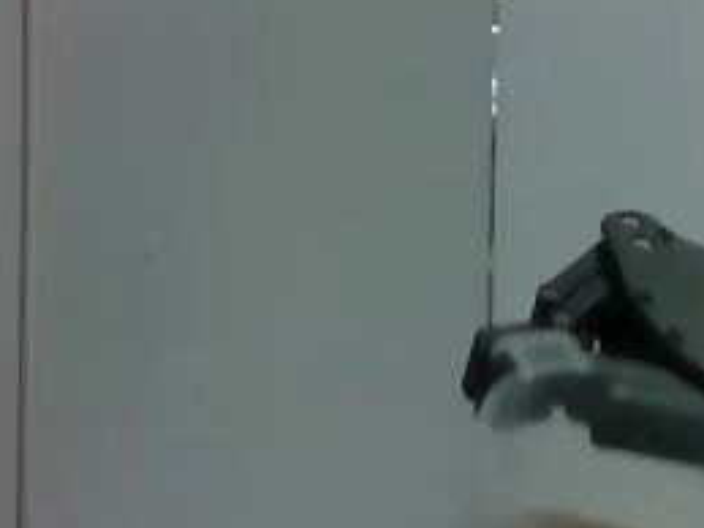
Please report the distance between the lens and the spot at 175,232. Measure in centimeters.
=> Approx. 74.2 cm
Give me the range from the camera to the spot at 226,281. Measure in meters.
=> Approx. 0.773 m
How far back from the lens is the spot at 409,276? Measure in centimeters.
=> Approx. 91.2 cm
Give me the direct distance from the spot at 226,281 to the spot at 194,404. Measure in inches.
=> Approx. 2.4 in
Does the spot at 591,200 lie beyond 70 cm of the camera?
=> Yes
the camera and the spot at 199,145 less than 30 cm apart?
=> No
